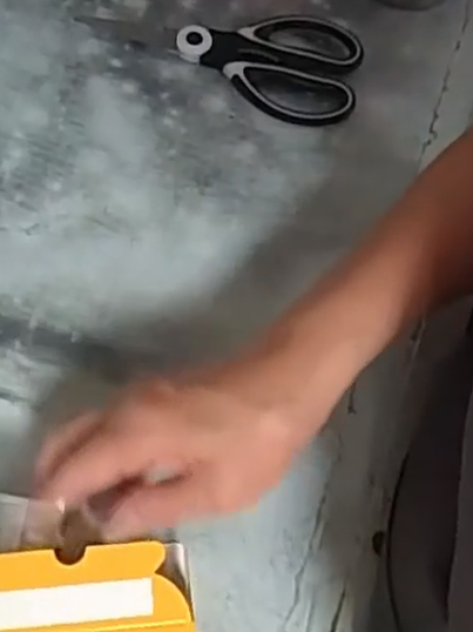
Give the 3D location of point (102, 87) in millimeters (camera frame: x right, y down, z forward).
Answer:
(-90, -154, 480)

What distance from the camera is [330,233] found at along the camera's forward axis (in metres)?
0.46

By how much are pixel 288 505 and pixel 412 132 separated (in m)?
0.25

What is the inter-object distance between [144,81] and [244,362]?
23.8 centimetres

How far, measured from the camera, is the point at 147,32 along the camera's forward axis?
0.49m

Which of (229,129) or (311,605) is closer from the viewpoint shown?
(311,605)

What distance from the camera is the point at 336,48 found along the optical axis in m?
0.50

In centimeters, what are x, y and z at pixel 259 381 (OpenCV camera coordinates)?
(0.9, 2.7, 33.1)

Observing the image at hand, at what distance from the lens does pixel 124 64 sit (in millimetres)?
487

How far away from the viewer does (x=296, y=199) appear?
0.46 metres

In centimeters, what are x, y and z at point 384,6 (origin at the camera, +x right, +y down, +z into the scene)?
(10.8, -22.5, 52.8)

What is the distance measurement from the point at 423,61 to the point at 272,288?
214 millimetres

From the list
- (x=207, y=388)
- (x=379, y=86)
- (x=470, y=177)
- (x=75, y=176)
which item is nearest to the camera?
(x=207, y=388)

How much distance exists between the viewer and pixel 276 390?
1.082ft

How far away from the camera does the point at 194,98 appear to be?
48.3cm

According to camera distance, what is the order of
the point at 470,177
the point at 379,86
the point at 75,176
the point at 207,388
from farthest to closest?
the point at 379,86
the point at 75,176
the point at 470,177
the point at 207,388

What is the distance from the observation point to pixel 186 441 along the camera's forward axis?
0.32 m

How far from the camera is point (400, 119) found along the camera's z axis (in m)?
0.50

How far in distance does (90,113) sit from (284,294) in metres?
0.17

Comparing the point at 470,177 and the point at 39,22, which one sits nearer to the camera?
the point at 470,177

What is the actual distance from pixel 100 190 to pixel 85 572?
0.717 ft

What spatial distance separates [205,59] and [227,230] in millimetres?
129
